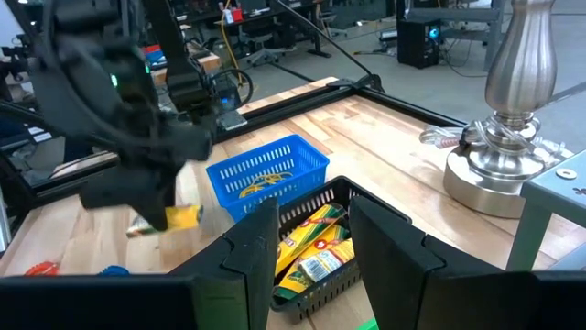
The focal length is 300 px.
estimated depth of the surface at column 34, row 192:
0.56 meters
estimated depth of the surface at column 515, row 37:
0.29 meters
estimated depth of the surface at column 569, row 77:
2.46 meters
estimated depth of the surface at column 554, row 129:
1.90 meters
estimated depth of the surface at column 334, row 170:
0.48 meters
